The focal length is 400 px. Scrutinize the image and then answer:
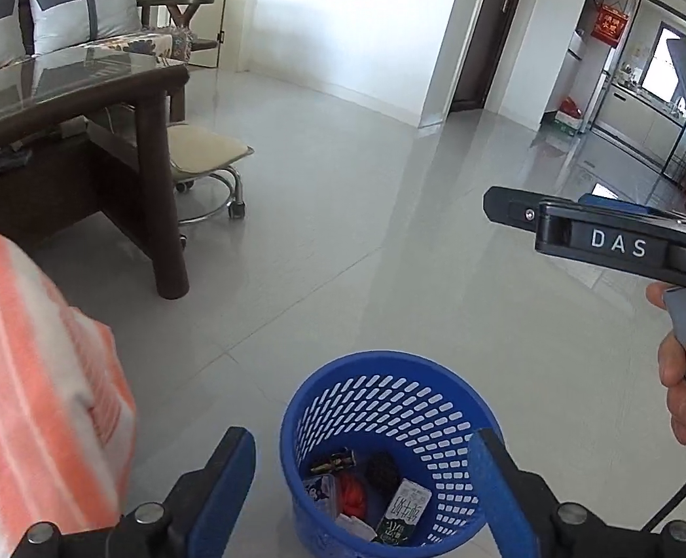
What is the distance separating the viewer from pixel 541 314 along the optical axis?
1.02m

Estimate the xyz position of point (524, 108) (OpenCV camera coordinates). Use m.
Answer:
(1.424, -1.409, 2.787)

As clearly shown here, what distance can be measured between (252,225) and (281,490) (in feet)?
2.34

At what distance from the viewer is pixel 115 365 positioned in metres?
0.29

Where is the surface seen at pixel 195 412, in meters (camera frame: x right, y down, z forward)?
(-0.255, 0.223, 0.627)

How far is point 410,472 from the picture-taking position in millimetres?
554

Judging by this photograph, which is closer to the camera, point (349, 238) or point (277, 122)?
point (349, 238)

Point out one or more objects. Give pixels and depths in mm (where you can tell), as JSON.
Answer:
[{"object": "red scrap", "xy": [350, 496], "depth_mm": 518}, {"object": "small milk carton", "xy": [400, 511], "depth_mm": 479}, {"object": "blue mesh waste basket", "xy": [435, 418]}]

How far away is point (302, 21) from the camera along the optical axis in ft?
7.03

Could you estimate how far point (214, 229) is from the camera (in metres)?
1.03

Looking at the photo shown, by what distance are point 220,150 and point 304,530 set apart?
0.83 metres

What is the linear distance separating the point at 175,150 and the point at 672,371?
3.271ft

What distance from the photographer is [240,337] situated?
773 mm

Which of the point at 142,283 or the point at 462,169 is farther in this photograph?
the point at 462,169

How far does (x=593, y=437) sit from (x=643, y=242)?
84.5cm

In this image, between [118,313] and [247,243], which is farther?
[247,243]

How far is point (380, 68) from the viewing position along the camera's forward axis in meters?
2.03

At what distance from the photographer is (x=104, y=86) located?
465 mm
